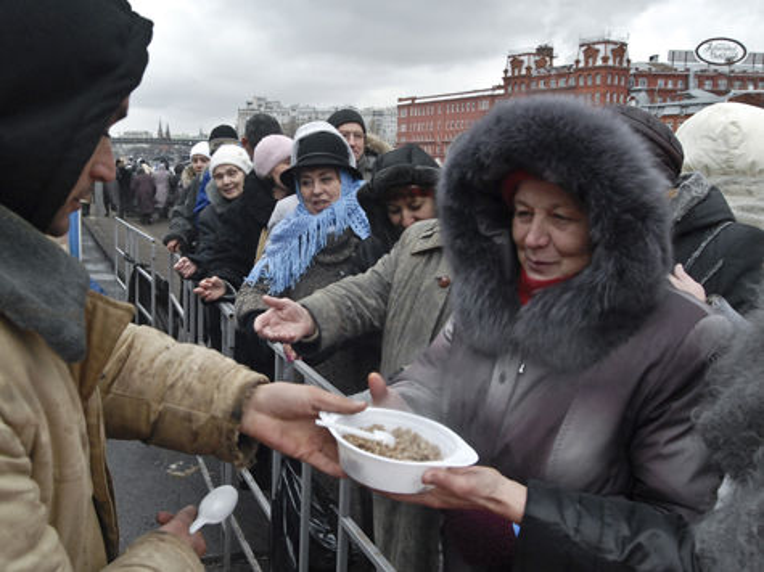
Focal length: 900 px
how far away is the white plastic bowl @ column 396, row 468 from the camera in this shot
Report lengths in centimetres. 116.9 centimetres
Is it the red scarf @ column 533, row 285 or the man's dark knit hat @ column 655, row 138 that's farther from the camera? the man's dark knit hat
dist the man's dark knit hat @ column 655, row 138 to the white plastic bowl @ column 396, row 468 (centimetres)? 90.3 centimetres
